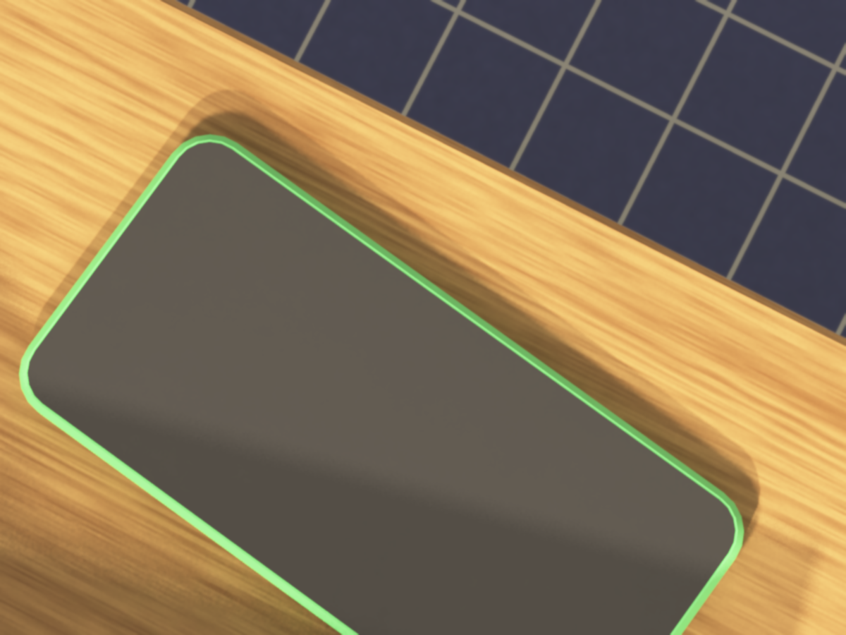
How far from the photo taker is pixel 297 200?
799 mm

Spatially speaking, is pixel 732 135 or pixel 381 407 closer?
pixel 381 407

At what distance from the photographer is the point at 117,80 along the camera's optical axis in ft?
2.662

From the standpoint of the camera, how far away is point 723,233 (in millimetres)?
1571

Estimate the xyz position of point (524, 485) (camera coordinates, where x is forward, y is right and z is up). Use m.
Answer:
(0.790, 0.023, -0.038)

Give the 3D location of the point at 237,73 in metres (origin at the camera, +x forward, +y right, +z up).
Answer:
(0.811, -0.043, 0.056)

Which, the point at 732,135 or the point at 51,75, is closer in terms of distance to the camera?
the point at 51,75

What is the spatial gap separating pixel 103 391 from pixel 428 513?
0.078 meters

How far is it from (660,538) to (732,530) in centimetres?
1.6

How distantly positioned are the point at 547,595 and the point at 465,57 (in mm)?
815

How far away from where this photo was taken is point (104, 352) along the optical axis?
2.608ft

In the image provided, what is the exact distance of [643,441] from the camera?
79.2 cm

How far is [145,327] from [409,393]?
0.202 feet

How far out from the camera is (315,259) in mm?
797

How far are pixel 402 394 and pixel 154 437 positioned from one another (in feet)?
0.186

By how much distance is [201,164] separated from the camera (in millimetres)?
800

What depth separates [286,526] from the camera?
2.590ft

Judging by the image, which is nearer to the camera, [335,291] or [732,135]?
[335,291]

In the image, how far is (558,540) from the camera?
0.789 metres

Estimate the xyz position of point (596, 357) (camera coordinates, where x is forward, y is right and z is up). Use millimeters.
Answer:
(802, 40, -9)

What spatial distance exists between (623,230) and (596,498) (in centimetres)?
6.3
